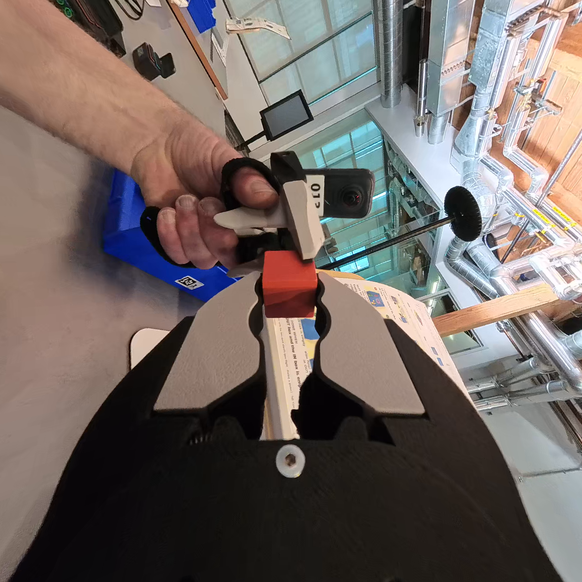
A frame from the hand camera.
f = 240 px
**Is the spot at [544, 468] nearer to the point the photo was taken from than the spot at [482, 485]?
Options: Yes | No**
No

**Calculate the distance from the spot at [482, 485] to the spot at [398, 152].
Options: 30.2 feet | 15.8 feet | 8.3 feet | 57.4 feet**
15.8 feet

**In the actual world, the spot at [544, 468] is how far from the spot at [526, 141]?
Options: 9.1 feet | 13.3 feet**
13.3 feet

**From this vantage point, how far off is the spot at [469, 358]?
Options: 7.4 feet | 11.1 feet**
11.1 feet

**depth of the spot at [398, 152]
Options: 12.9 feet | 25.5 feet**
12.9 feet

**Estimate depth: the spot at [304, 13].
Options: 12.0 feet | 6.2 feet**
12.0 feet

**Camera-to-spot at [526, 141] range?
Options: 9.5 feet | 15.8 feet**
9.5 feet

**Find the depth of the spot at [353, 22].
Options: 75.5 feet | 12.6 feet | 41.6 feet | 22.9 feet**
12.6 feet

